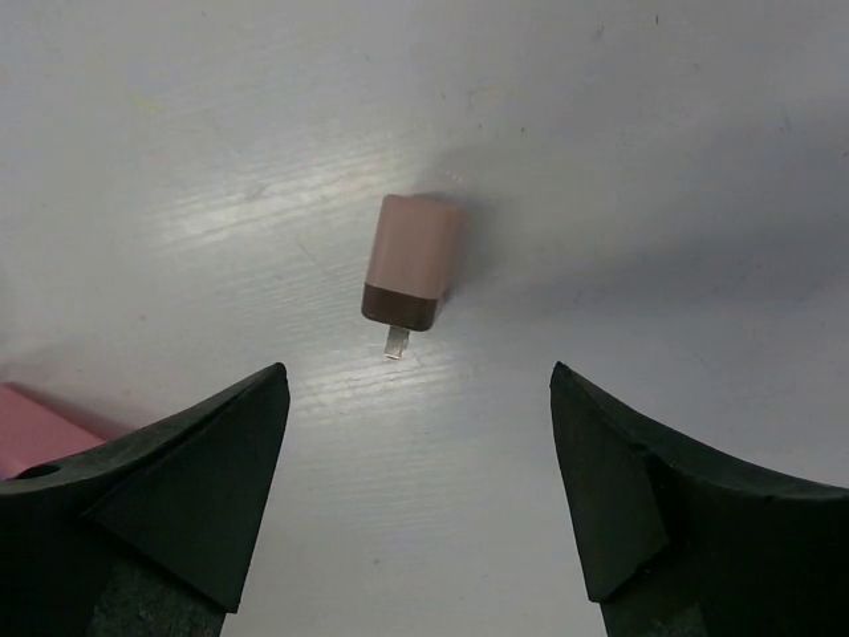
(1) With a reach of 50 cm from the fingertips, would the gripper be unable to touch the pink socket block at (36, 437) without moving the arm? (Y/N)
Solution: N.
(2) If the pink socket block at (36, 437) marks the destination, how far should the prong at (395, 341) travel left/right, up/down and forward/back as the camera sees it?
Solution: Left: 17.2 cm, then down: 4.6 cm, then forward: 2.0 cm.
